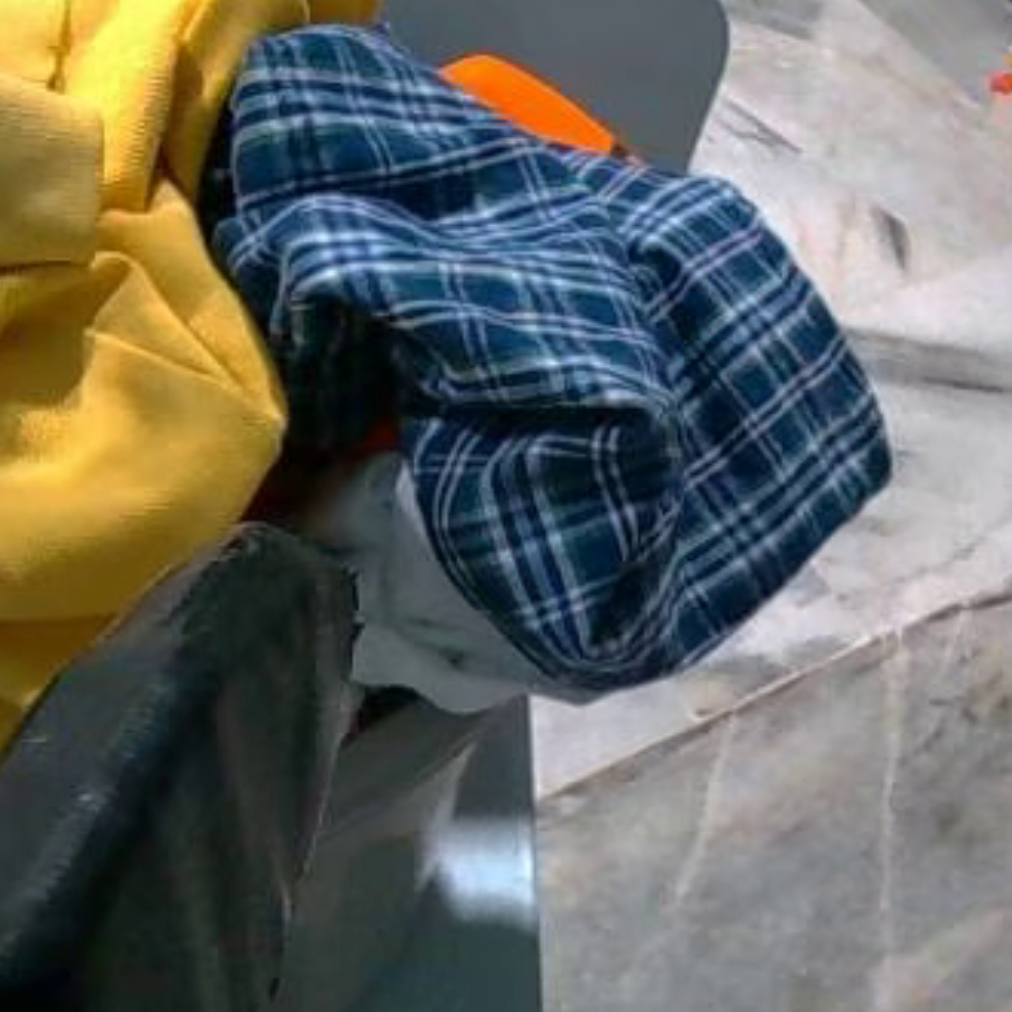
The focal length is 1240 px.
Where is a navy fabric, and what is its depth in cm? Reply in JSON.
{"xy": [642, 424], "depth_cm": 24.8}
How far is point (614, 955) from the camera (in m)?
0.85
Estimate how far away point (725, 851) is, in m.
0.92
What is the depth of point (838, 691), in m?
1.01
